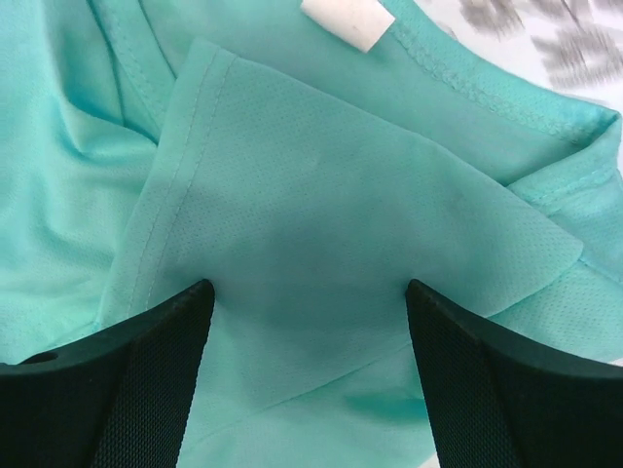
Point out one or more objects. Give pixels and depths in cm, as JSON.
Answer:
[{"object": "cloth", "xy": [321, 195], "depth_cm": 13.7}, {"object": "white neck label", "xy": [348, 19], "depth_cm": 12.1}]

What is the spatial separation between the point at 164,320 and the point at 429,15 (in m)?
0.12

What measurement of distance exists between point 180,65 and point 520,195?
12.6 centimetres

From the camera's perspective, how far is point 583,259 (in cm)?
13.0

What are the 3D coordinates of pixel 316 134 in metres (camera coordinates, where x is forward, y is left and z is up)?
(0.132, -0.002, 0.036)

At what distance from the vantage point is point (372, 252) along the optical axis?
14.4 cm

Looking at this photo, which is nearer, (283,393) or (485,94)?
(485,94)

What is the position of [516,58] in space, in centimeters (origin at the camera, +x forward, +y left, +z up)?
(12.5, -6.8, 5.9)

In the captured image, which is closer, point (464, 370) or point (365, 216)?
point (464, 370)

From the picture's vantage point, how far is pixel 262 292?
14.8cm

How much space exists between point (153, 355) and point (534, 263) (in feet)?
0.40

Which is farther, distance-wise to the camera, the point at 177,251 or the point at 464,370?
the point at 177,251

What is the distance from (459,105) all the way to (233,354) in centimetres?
12.6

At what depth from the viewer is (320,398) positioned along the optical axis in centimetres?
15.8

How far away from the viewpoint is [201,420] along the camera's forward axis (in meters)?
0.16

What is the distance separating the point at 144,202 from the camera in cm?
13.4

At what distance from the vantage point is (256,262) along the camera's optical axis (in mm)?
144

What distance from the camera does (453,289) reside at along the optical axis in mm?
141
